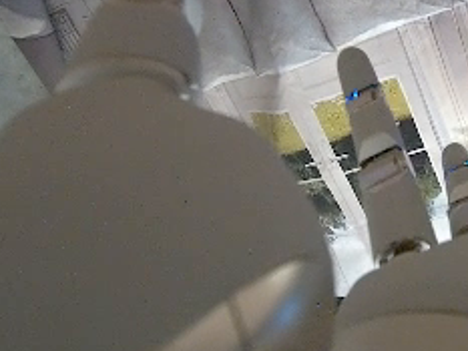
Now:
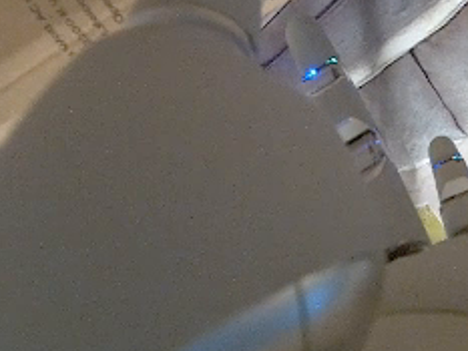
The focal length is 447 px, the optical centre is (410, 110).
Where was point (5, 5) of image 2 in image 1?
out of view
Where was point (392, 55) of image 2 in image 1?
out of view
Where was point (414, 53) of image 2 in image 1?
out of view
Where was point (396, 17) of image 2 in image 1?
out of view
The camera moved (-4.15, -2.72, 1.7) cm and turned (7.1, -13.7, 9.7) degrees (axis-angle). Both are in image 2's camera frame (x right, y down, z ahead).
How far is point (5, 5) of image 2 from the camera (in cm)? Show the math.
In image 1: out of view, so can't triangulate
Depth by eye ≈ 16.0 cm
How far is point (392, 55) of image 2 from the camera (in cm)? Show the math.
In image 1: out of view, so can't triangulate
Depth by eye ≈ 64.6 cm
